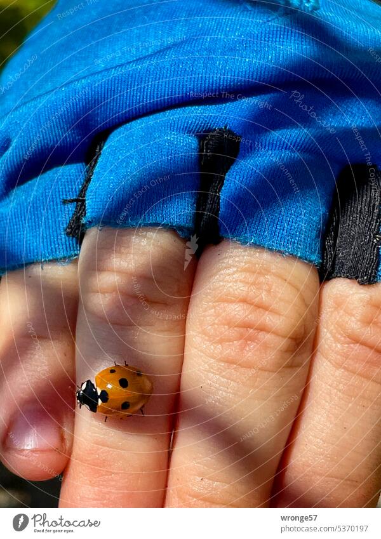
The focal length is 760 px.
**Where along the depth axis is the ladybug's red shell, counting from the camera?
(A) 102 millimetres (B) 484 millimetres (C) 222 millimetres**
A

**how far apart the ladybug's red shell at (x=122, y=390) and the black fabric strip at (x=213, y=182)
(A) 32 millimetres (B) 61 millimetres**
A

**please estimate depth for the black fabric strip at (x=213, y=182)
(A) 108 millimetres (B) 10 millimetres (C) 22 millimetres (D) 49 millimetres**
A

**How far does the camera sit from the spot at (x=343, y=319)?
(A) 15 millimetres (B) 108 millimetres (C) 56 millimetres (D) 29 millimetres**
B

